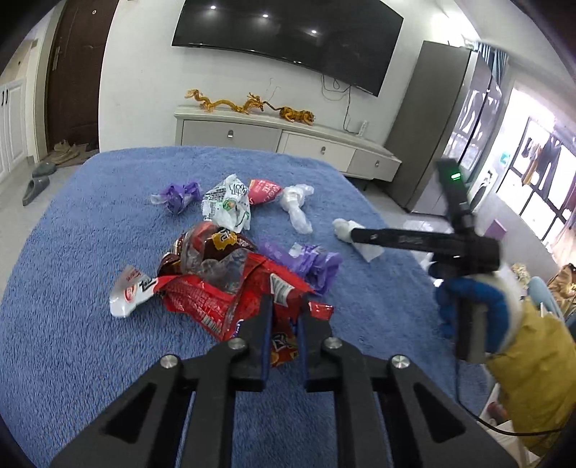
<question>Is there a white printed bag in view?</question>
<answer>Yes.</answer>
<question>Where in the image do you see a white tissue, and how far from the camera (in cm)? It may not be in the frame, in which case answer "not visible".</question>
<answer>342,229, 29 centimetres</answer>
<question>Given the spot at 358,262 and the crumpled red snack wrapper at 212,301, return the one farther from the camera. It may not be in the frame, in which case answer "not visible".</question>
<answer>The spot at 358,262.</answer>
<question>Distance of the spot at 293,263 from camera < 40 centimetres?</question>
<answer>Yes.</answer>
